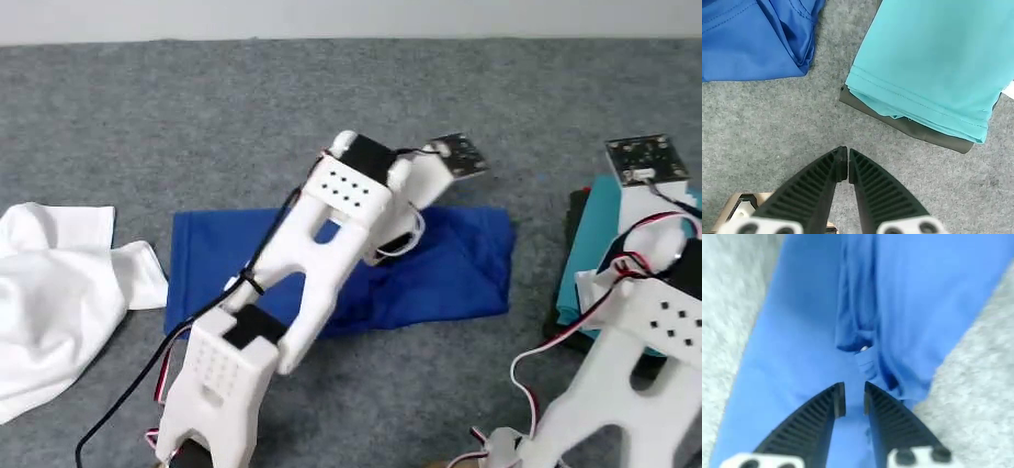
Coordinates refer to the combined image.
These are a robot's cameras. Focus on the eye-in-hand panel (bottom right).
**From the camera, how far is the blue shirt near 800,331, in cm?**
16.8 centimeters

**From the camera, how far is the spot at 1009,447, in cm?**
20.3 centimeters

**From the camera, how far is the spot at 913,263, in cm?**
12.7 centimeters

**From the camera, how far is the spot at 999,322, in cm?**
16.1 centimeters

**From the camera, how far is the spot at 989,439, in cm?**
20.0 centimeters

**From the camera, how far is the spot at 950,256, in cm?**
12.3 centimeters

